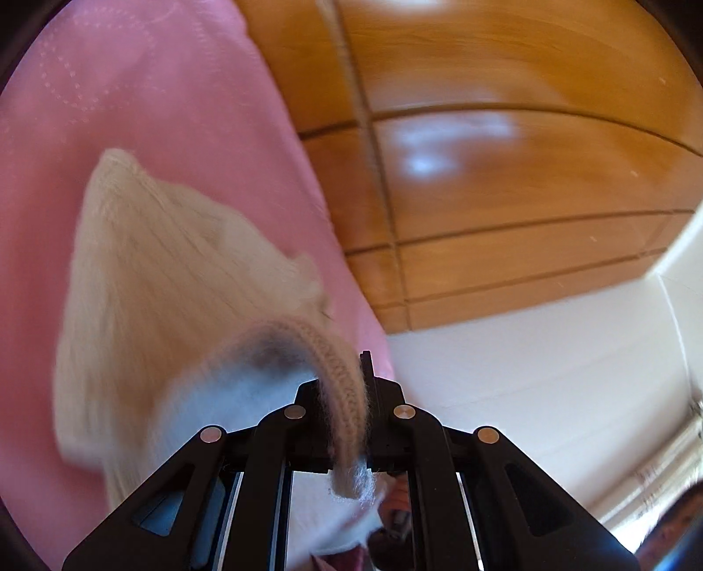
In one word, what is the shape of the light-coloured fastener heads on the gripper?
Round
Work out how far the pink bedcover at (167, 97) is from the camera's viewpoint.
11.6 centimetres.
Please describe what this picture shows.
A black two-fingered gripper holds part of a fuzzy, pale knitted item above a pink cloth surface, with glossy brown wooden panels and a white wall in the background.
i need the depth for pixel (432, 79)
30.4 centimetres.
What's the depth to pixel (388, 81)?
31.4 centimetres.
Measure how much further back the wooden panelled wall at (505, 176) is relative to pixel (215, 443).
41.2 centimetres.
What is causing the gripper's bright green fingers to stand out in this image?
The gripper's fingers are black, not bright green.
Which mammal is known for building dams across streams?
The beaver
